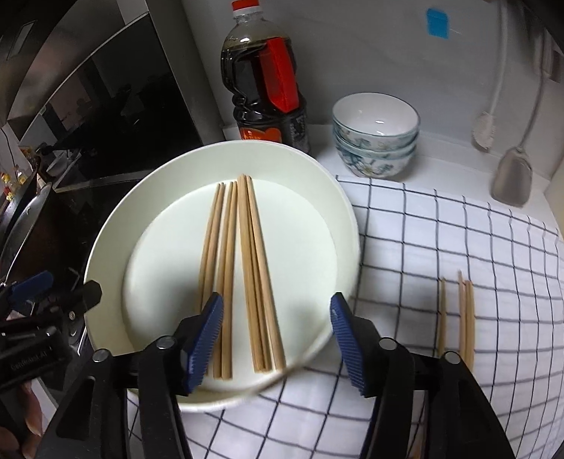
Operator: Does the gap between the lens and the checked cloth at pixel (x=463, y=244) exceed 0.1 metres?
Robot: Yes.
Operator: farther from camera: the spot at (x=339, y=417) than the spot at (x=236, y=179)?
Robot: No.
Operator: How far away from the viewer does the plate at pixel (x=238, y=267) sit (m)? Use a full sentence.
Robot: Seen from the camera, the plate at pixel (x=238, y=267) lies at a depth of 0.230 metres.
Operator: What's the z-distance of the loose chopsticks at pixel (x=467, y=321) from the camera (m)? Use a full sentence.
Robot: Relative to the camera, the loose chopsticks at pixel (x=467, y=321) sit at a depth of 0.173 metres.
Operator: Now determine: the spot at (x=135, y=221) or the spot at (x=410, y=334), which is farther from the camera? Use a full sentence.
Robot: For the spot at (x=135, y=221) versus the spot at (x=410, y=334), the deeper object is the spot at (x=135, y=221).
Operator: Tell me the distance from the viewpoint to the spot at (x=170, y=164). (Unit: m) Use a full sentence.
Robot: The image puts the spot at (x=170, y=164) at a depth of 0.274 metres.
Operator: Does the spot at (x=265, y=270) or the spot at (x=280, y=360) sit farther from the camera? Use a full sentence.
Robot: Looking at the spot at (x=265, y=270) and the spot at (x=280, y=360), the one further back is the spot at (x=265, y=270).
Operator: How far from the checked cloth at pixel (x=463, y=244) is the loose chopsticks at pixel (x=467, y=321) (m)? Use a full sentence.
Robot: The direct distance between the loose chopsticks at pixel (x=467, y=321) and the checked cloth at pixel (x=463, y=244) works out to 0.098 metres.
